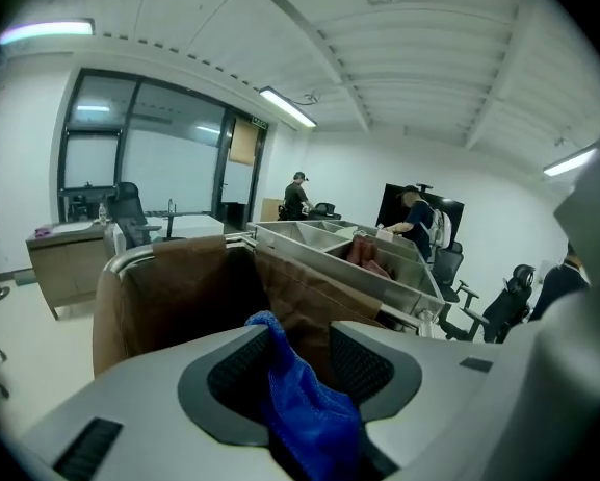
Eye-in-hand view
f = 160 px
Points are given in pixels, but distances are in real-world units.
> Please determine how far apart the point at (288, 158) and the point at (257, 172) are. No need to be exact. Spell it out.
eighty-three centimetres
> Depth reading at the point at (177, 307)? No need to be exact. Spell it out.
twenty-seven centimetres
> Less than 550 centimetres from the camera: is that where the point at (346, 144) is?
yes
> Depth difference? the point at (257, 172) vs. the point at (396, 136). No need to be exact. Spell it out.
ninety centimetres
